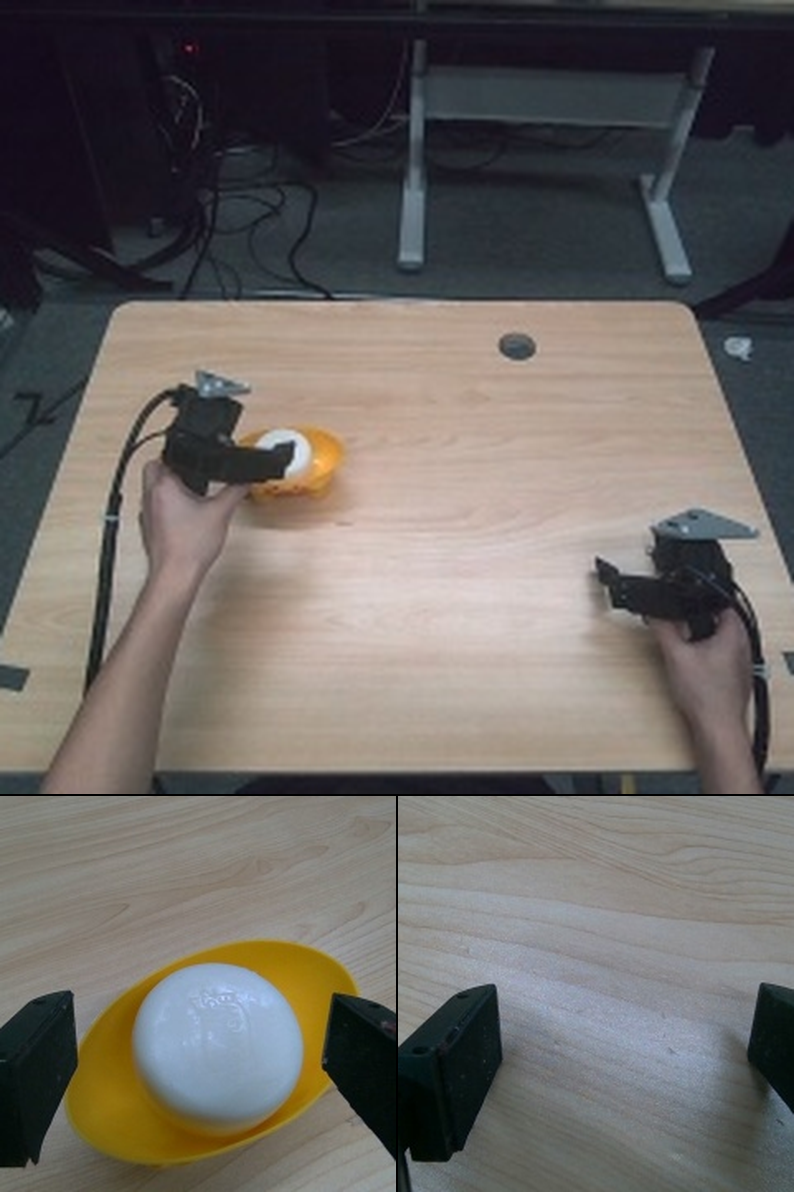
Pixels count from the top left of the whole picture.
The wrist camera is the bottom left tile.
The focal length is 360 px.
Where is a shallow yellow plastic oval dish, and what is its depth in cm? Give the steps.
Pixel: (109, 1093)
Edges: (183, 956), (241, 1144)
Size in the image = sqrt((241 - 183)**2 + (1144 - 956)**2) = 197 px
Physical size ~ 7.8 cm
Depth = focal length * physical size / size in the image = 360 * 7.8 / 197 = 14.3 cm
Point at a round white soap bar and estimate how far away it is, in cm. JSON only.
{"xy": [217, 1046], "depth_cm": 12.6}
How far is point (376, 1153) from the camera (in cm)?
17.3
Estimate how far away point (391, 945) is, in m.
0.232
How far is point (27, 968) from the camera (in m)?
0.212
